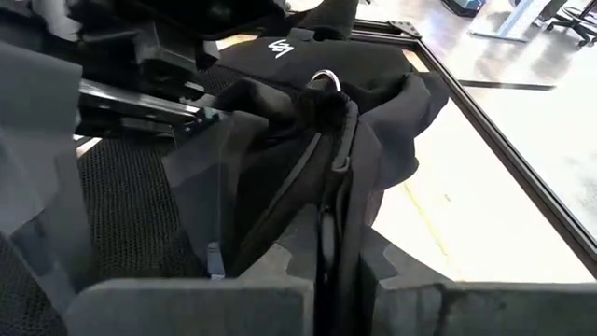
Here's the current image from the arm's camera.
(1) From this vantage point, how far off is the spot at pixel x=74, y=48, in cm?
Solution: It's roughly 11 cm from the lens.
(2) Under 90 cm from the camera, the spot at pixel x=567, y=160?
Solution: No
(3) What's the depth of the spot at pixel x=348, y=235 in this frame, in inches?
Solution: Estimated at 3 in.
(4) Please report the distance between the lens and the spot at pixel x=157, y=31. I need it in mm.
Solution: I'd say 118 mm.
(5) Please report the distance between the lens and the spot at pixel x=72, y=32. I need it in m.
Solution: That's 0.11 m.
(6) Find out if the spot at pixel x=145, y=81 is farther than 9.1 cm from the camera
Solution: Yes
